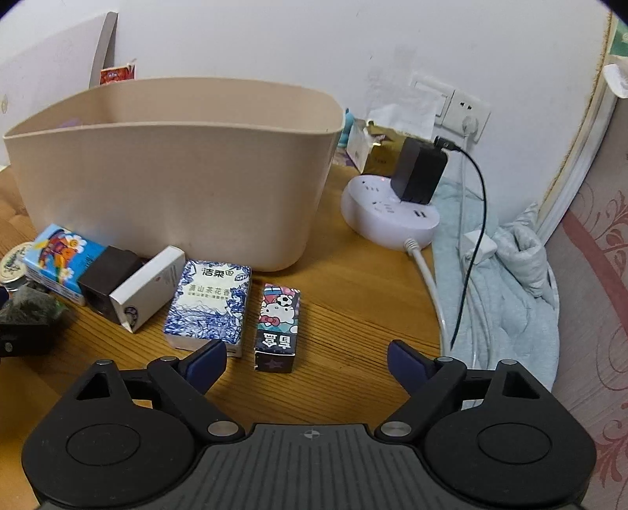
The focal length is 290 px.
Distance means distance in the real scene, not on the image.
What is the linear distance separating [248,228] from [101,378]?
5.20 inches

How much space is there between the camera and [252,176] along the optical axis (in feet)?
0.52

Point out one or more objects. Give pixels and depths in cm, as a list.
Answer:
- round white power strip [389,215]: 28.1 cm
- Hello Kitty box [276,325]: 17.2 cm
- black charger [418,172]: 28.4 cm
- blue-and-white tissue pack [208,305]: 17.2 cm
- pale cloth [510,294]: 40.0 cm

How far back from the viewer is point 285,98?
304 millimetres

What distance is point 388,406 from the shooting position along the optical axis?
0.17 meters

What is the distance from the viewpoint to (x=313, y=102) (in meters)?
0.29

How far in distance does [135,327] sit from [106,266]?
0.05 meters

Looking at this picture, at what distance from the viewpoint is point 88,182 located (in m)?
0.15

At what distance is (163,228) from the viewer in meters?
0.18

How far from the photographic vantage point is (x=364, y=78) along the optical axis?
1.581 ft

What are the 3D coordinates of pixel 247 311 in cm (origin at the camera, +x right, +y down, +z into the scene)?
(-4.6, 2.5, 20.2)

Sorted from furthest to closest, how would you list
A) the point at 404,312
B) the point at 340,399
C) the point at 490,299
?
the point at 490,299 > the point at 404,312 > the point at 340,399

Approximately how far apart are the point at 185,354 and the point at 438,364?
0.482 feet

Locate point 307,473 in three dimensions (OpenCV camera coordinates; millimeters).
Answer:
(-1, 36, 45)

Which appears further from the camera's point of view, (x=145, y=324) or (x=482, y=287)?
(x=482, y=287)

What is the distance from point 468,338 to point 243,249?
0.32 m

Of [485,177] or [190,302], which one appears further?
[485,177]

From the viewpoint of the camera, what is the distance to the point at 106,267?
16.3cm
